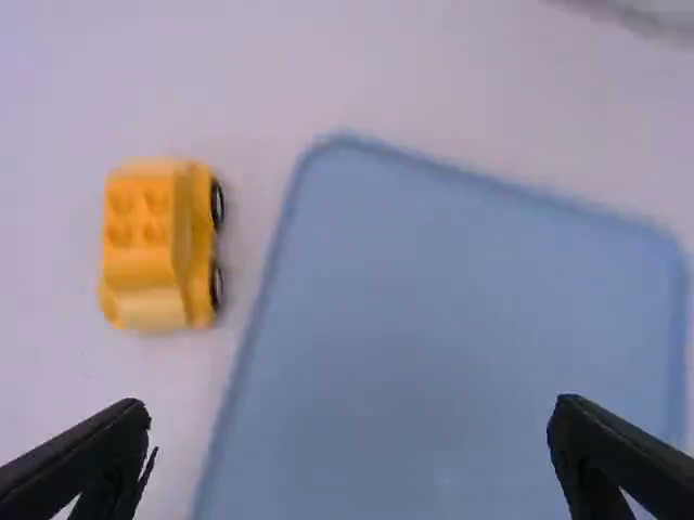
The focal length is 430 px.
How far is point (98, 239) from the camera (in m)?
0.253
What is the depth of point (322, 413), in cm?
24.4
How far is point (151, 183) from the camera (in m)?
0.214
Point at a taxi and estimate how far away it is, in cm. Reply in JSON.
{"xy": [158, 245], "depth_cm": 20.7}
